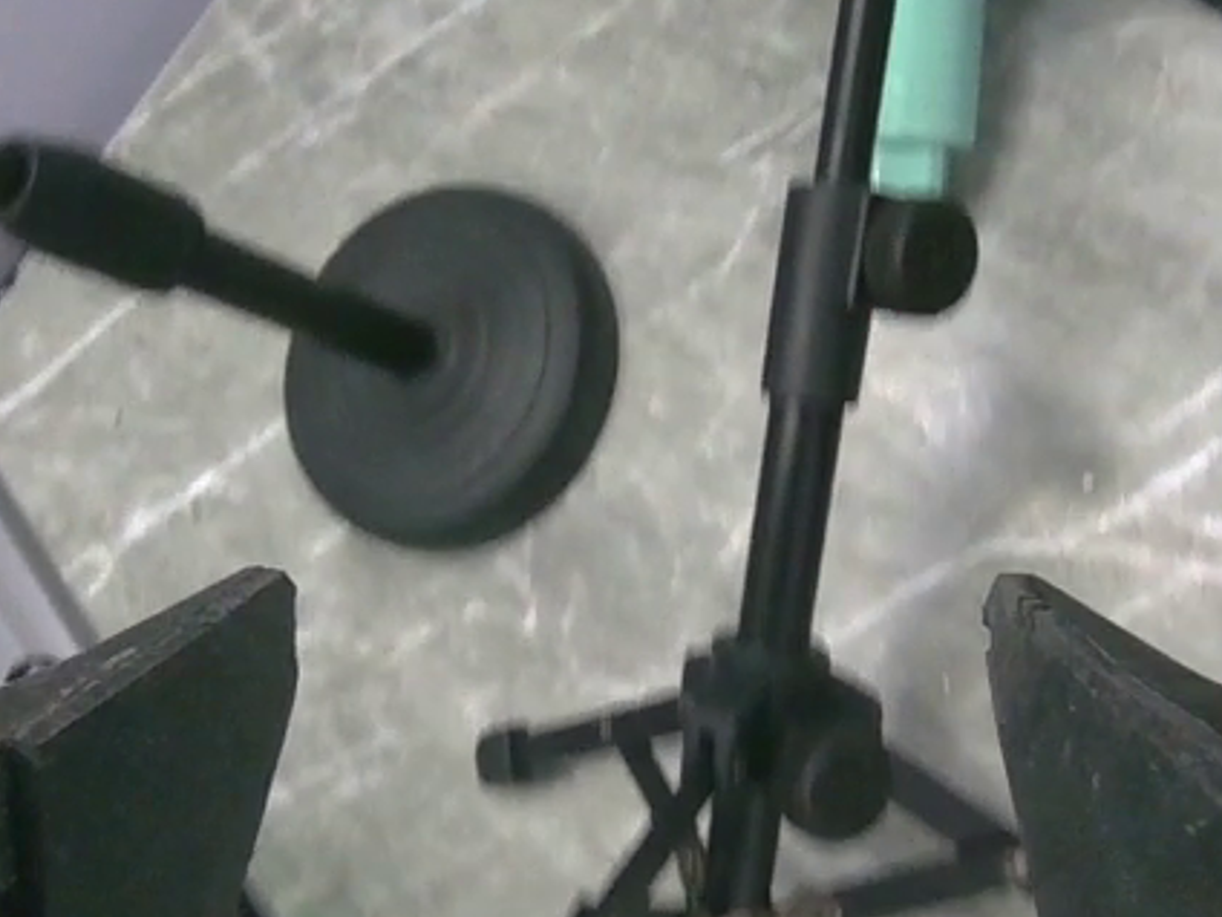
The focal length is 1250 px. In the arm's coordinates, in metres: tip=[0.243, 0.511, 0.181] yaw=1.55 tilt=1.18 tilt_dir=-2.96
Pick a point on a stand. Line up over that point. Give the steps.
Stand: at (782, 756)
Spot straight below the gripper: (972, 687)
Error right in the image ≈ -0.016 m
Error up in the image ≈ -0.017 m
Image right, in the arm's axes = (cos(yaw), sin(yaw)) = (cos(1.55), sin(1.55)) = (0.021, 1.000)
Image up, in the arm's axes = (-sin(yaw), cos(yaw)) = (-1.000, 0.021)
Move = error right × image right + error up × image up = -0.016 × (0.021, 1.000) + (-0.017) × (-1.000, 0.021) = (0.017, -0.016) m
New position = tip + move = (0.243, 0.511) + (0.017, -0.016) = (0.260, 0.495) m
Length of the move = √(0.017² + (-0.016)²) = 0.023 m
Lined up to begin with (within 0.02 m)? 0.023 ≥ 0.02, so no
